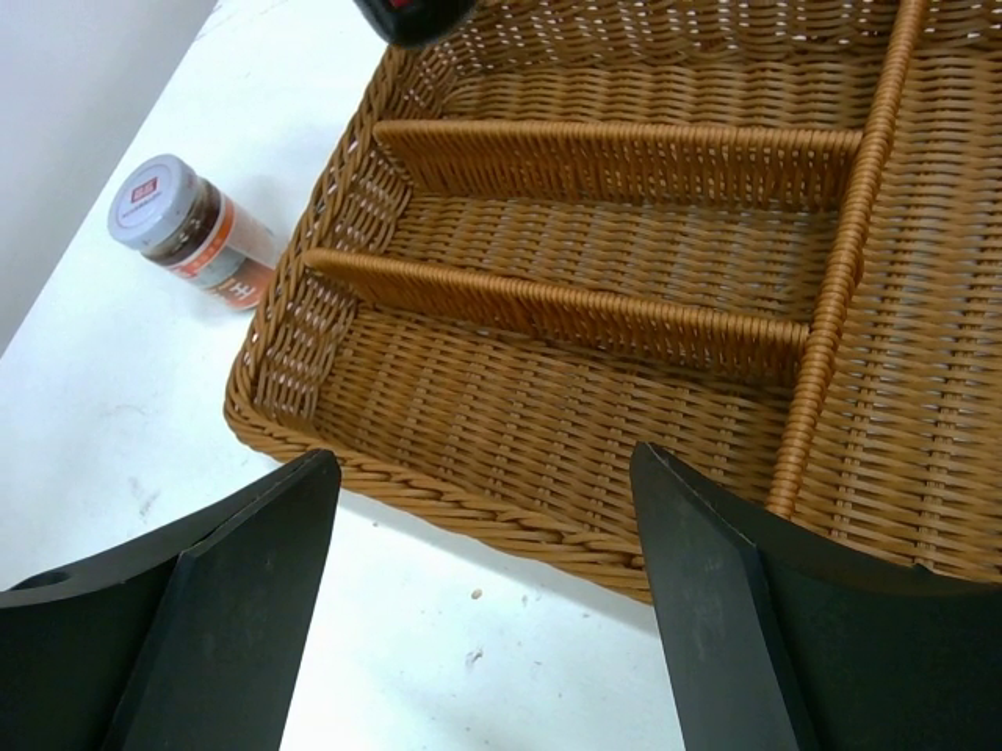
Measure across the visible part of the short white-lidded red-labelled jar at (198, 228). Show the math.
True size ≈ 5.8 cm
Edge pixels: (172, 273), (220, 193)
Apparent size = √((220 − 172)² + (273 − 193)²) = 93 px
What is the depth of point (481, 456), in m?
0.306
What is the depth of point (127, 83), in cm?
64.4
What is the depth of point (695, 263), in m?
0.298
